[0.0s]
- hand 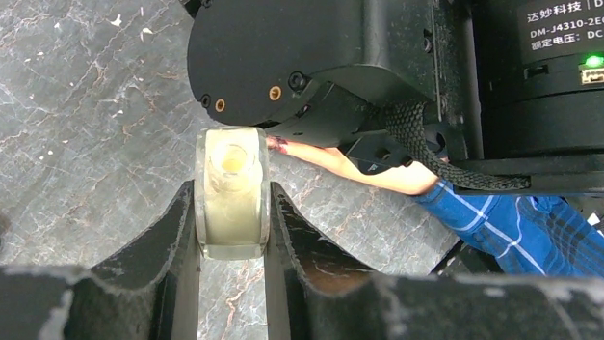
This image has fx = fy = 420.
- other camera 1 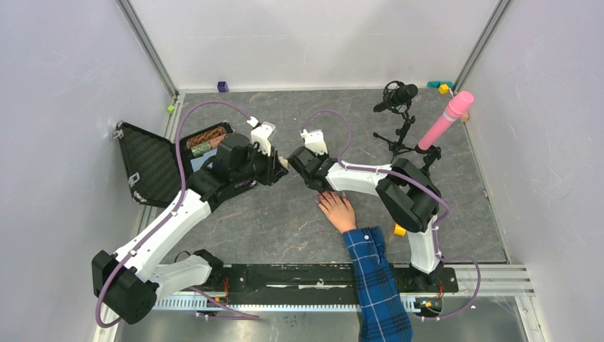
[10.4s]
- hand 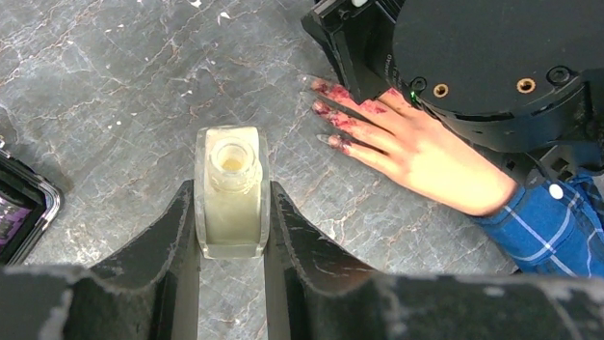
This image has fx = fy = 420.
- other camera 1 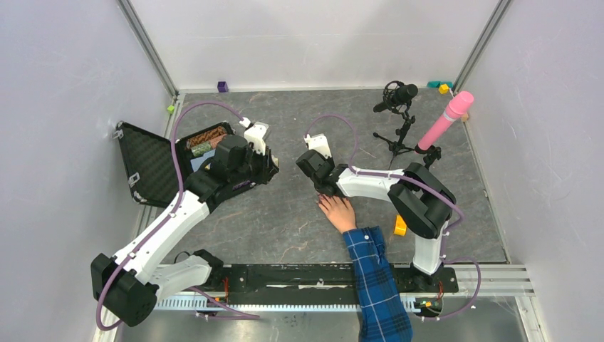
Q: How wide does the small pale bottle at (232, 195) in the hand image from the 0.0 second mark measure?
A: 2.2cm
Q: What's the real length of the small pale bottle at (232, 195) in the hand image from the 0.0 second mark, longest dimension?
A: 4.0cm
